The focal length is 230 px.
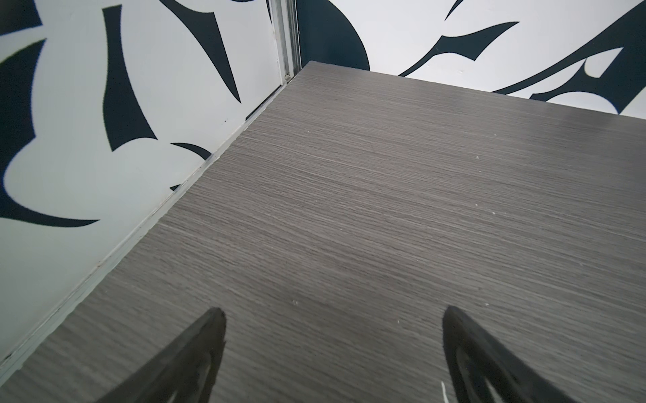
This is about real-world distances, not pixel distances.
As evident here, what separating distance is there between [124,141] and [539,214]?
0.41 m

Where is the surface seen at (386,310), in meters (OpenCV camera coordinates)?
(0.042, 0.075, 0.158)

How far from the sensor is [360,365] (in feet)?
0.45

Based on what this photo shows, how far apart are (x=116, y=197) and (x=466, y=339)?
0.30 m

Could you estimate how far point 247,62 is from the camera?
1.164ft

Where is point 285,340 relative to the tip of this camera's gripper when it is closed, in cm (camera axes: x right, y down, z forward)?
(-2.5, 3.7, 5.2)

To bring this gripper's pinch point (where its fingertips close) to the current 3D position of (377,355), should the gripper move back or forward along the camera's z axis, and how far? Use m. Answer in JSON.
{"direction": "forward", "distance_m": 0.048}

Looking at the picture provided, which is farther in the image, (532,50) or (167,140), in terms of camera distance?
(532,50)

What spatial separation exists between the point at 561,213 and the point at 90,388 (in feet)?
1.25

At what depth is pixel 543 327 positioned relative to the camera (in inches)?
5.98

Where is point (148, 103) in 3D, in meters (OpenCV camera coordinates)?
(-0.186, -0.091, 0.236)

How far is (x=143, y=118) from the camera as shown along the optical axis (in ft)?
0.77

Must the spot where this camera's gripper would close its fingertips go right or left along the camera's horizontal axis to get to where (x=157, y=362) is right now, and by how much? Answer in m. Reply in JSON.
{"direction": "left", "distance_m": 0.048}

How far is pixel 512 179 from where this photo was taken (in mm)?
242

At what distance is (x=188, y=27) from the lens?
25.7cm

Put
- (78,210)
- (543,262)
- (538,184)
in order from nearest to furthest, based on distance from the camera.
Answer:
(543,262) → (78,210) → (538,184)

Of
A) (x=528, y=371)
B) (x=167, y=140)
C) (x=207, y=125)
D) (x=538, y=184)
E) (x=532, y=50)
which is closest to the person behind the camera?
(x=528, y=371)

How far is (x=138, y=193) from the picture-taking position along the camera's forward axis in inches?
9.69

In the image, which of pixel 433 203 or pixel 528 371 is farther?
pixel 433 203

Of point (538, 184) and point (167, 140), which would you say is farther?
point (167, 140)

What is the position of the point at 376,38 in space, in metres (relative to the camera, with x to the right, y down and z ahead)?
(0.086, -0.256, 0.390)

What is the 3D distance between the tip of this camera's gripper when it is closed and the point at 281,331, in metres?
0.07

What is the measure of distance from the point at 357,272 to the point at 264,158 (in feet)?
0.53

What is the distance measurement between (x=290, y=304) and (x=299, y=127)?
21.5 centimetres

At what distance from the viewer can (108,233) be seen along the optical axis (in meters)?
0.23

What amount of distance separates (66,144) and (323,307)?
24.2cm

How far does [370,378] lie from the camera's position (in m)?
0.13
